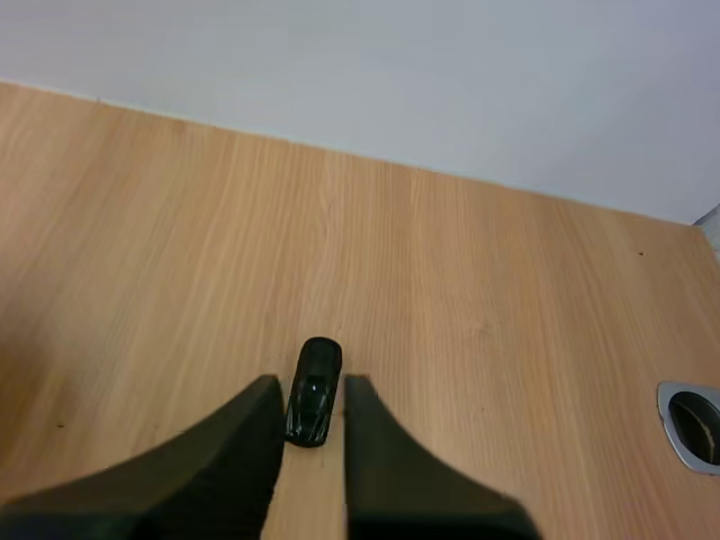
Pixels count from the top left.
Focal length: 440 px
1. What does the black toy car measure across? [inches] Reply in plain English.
Probably around 1.0 inches.
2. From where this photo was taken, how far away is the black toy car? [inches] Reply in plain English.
Looks like 10.4 inches.
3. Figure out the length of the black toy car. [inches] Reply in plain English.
I'd guess 2.6 inches.
